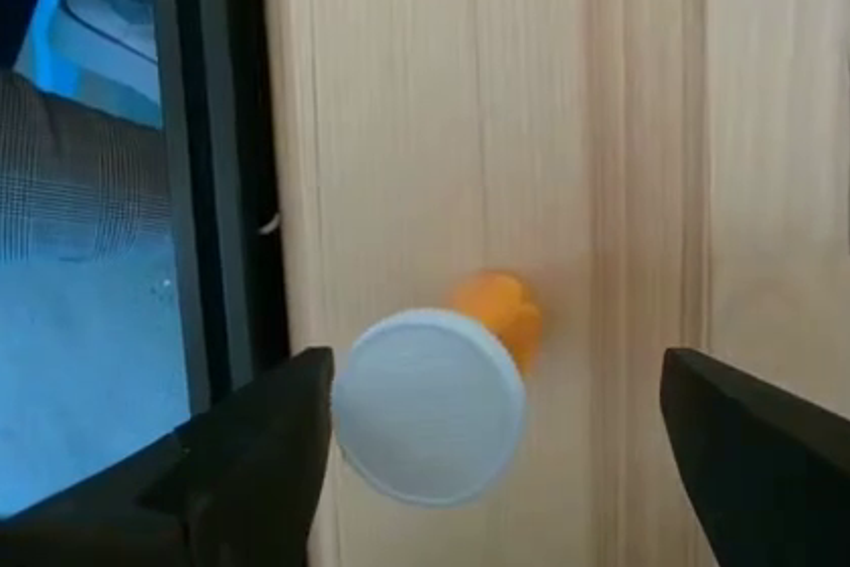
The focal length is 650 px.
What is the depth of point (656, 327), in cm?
12.8
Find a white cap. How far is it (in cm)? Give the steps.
Pixel: (434, 403)
Edge pixels: (384, 491), (477, 322)
Apparent span = sqrt((477 - 384)^2 + (491 - 322)^2) = 193 px
True span ≈ 2.7 cm
Distance from the camera = focal length * true span / apparent span = 650 * 2.7 / 193 = 9.1 cm
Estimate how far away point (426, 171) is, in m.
0.138
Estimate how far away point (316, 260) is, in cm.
14.7
